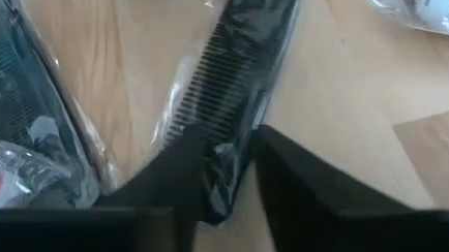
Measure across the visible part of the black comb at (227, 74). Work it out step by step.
Physical size ≈ 2.8 cm
Endpoints: (198, 64), (271, 89)
Size in pixels = √((271 − 198)² + (89 − 64)²) = 77 px
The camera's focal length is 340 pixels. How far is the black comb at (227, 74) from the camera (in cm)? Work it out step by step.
Depth = focal length × physical size / size in pixels = 340 × 2.8 / 77 = 12.4 cm
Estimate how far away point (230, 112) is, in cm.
11.2
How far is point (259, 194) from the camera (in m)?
0.10
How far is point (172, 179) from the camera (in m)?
0.07
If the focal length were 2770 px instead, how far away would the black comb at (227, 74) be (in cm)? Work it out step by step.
Depth = focal length × physical size / size in pixels = 2770 × 2.8 / 77 = 100.7 cm
